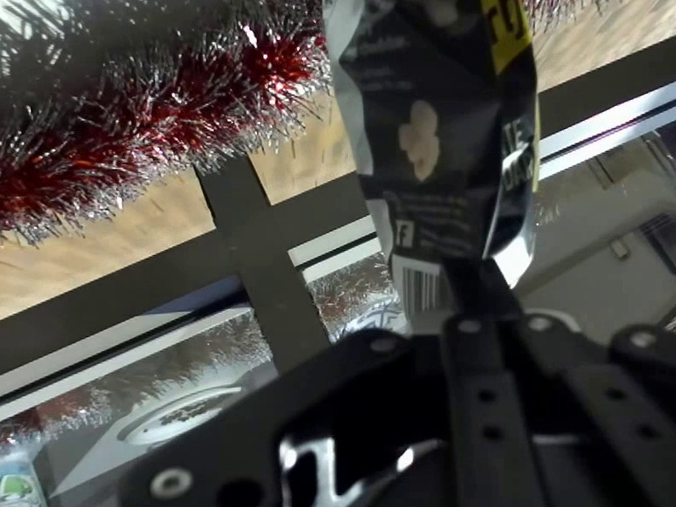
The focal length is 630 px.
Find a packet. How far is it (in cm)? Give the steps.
Position in the image: (428, 40)
Opposite edges: (345, 127), (535, 97)
Size in pixels = sqrt((535 - 345)^2 + (127 - 97)^2) = 192 px
Actual size: about 4.7 cm
Depth = focal length * actual size / size in pixels = 630 * 4.7 / 192 = 15.4 cm
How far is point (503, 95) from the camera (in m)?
0.139
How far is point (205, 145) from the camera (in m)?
0.372
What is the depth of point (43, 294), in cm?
56.5
